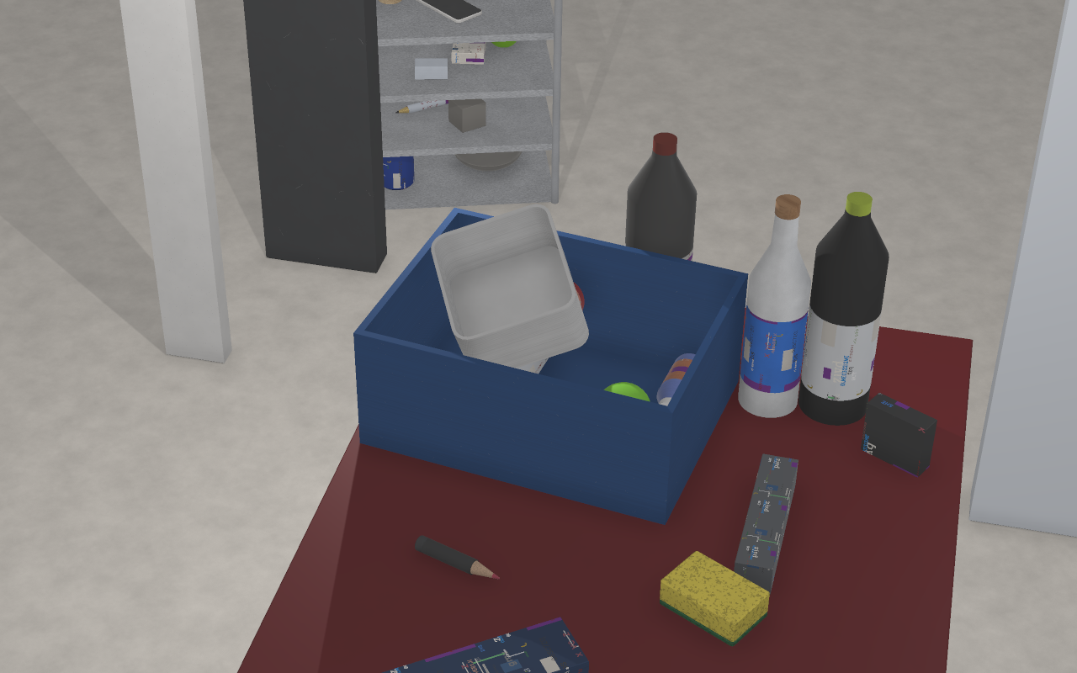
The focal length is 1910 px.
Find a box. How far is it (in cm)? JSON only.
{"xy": [899, 434], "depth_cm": 231.5}
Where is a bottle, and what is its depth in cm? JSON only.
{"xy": [844, 317], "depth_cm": 231.0}
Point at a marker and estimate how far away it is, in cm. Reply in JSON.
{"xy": [452, 557], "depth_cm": 218.2}
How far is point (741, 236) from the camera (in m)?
4.16
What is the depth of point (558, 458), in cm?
225.9
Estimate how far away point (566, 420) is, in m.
2.22
